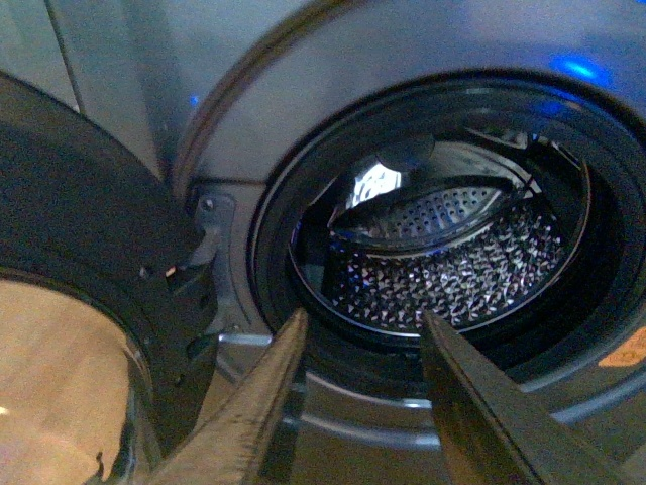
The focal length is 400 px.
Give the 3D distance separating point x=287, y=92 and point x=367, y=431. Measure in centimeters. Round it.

42 centimeters

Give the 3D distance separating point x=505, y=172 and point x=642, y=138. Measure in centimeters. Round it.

52 centimeters

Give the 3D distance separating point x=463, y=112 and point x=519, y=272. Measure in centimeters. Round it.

49 centimeters

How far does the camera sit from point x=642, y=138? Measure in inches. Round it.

11 inches

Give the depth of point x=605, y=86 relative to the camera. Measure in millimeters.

260 millimeters

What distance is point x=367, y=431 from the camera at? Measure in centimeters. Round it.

50 centimeters

